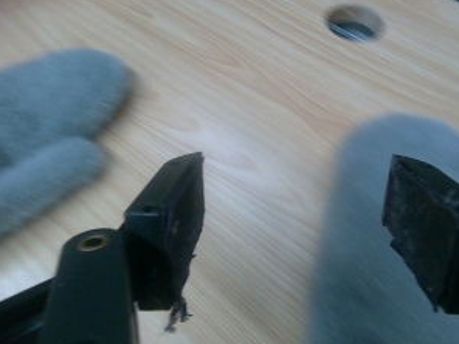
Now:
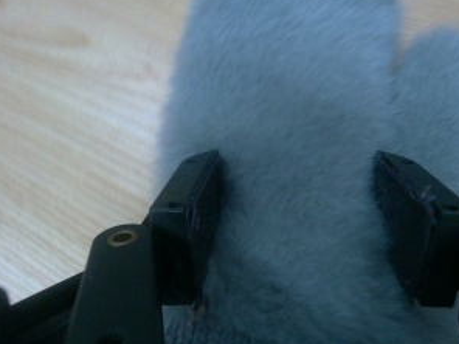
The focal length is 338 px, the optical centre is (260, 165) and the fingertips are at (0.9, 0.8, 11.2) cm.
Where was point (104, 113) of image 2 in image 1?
[267, 226]
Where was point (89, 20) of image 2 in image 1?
[257, 151]
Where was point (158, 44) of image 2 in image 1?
[304, 177]
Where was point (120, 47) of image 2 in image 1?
[277, 175]
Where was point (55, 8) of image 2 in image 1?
[234, 138]
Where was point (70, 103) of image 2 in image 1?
[242, 213]
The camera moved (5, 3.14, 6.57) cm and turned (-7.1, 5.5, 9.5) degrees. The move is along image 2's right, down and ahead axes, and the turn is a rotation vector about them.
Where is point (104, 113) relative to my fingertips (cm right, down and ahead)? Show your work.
Same point in image 1: (267, 226)
Lens distortion: small
Without the rotation = (267, 226) rotated by (7.1, -5.5, -9.5) degrees = (241, 184)
Parallax in x = 241 − 104 = 137 px
Pixels from centre = 241 − 260 = -19 px
Depth = (focal length × move right − pixels from centre × move ahead) / parallax = (338 × 5 − (-19) × 6.57) / 137 = (1690 − (-124.83)) / 137 = 1814.83 / 137 = 13.2 cm
Right of the camera = (x − centre x) × depth / focal length = (104 − 260) × 13.2 / 338 = -6.1 cm
Down from the camera = (y − centre y) × depth / focal length = (113 − 165) × 13.2 / 338 = -2.0 cm
Offset = (right, down, depth) − fingertips = (-6.1, -2.0, 13.2) − (0.9, 0.8, 11.2) = (-7.0, -2.8, 2.0) cm
Would the fingertips close on that exact spot? no
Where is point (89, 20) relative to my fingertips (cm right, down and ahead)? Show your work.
Same point in image 1: (257, 151)
Lens distortion: small
Without the rotation = (257, 151) rotated by (7.1, -5.5, -9.5) degrees = (218, 112)
Parallax in x = 218 − 89 = 129 px
Pixels from centre = 218 − 260 = -42 px
Depth = (focal length × move right − pixels from centre × move ahead) / parallax = (338 × 5 − (-42) × 6.57) / 129 = (1690 − (-275.94)) / 129 = 1965.94 / 129 = 15.2 cm
Right of the camera ≈ -7.8 cm
Down from the camera ≈ -6.6 cm
Offset = (right, down, depth) − fingertips = (-7.8, -6.6, 15.2) − (0.9, 0.8, 11.2) = (-8.7, -7.4, 4.0) cm
Would the fingertips close on that exact spot? no
